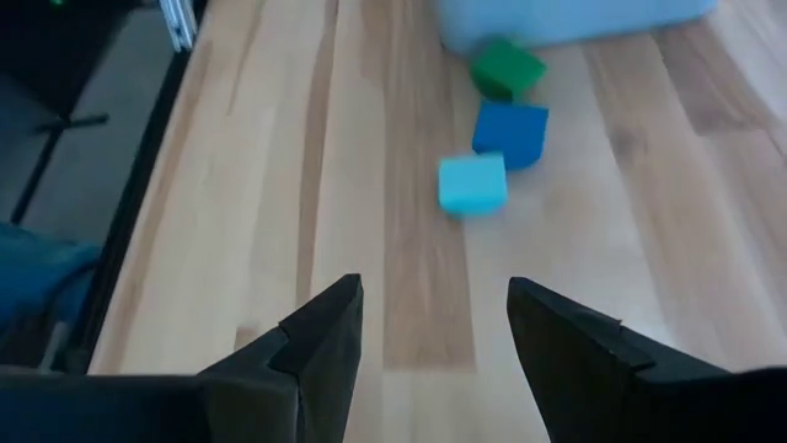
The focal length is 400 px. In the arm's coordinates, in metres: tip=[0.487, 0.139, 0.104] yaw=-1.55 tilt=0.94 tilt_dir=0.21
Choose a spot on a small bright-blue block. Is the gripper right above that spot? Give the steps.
Small bright-blue block: pixel (474, 190)
Where the gripper would land: (471, 369)
Gap right in the image ≈ 0.012 m
Gap up in the image ≈ 0.088 m
Image right, in the arm's axes = (cos(yaw), sin(yaw)) = (cos(-1.55), sin(-1.55)) = (0.021, -1.000)
Image up, in the arm's axes = (-sin(yaw), cos(yaw)) = (1.000, 0.021)
Move = gap right · image right + gap up · image up = 0.012 · (0.021, -1.000) + 0.088 · (1.000, 0.021) = (0.088, -0.010) m
Goal = tip + move = (0.487, 0.139) + (0.088, -0.010) = (0.575, 0.129) m
Distance to move = √(0.088² + (-0.010)²) = 0.089 m
Lined up (within 0.02 m)? 0.089 ≥ 0.02, so no
